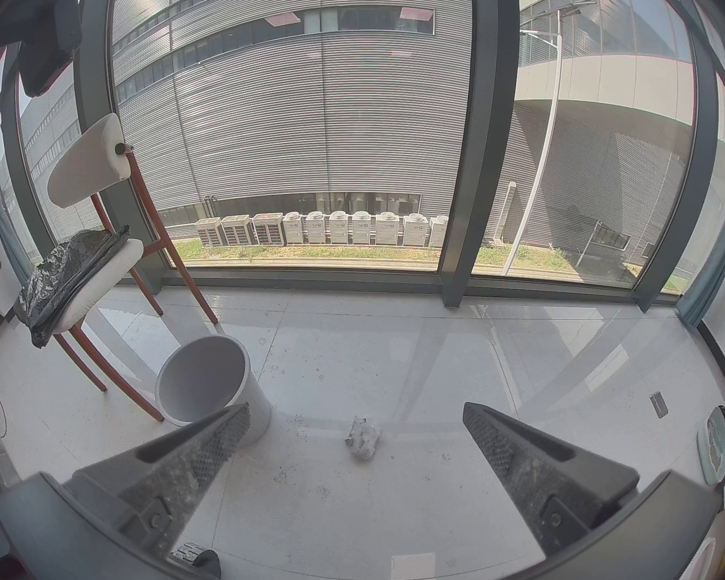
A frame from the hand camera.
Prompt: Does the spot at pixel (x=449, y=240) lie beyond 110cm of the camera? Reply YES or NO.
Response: NO.

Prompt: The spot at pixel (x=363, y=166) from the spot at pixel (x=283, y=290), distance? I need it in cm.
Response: About 60.6cm.

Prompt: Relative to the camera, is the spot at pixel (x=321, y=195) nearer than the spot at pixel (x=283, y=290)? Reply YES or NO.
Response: YES.

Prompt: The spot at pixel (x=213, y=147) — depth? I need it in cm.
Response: 69.0cm or so.

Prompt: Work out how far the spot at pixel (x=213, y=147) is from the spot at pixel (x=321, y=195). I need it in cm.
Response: ~47.0cm

